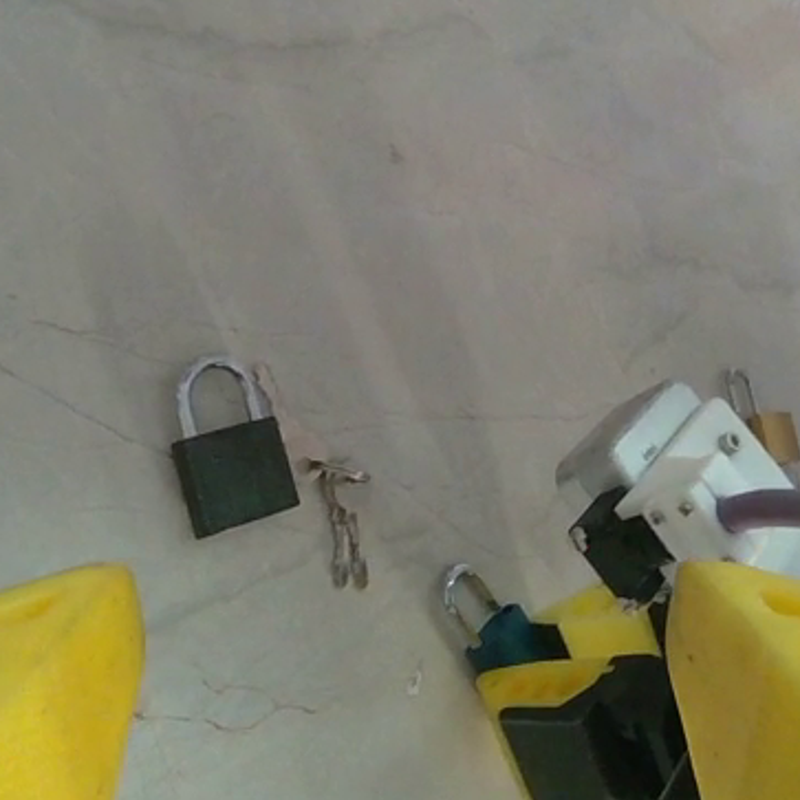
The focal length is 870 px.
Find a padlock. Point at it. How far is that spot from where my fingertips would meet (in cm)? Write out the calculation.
Where the fingertips would meet: pixel (404, 610), depth ≈ 9.3 cm
Padlock: pixel (236, 477), depth ≈ 24.8 cm
Forward = object depth - fingertip depth = 24.8 - 9.3 = 15.5 cm
Right of the fingertips ≈ -4.7 cm
Down from the fingertips ≈ 2.0 cm
Distance = √(forward² + right² + down²) = √(15.5² + (-4.7)² + 2.0²) = 16.3 cm
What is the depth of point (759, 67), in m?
0.543
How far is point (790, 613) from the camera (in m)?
0.077
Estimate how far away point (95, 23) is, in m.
0.279
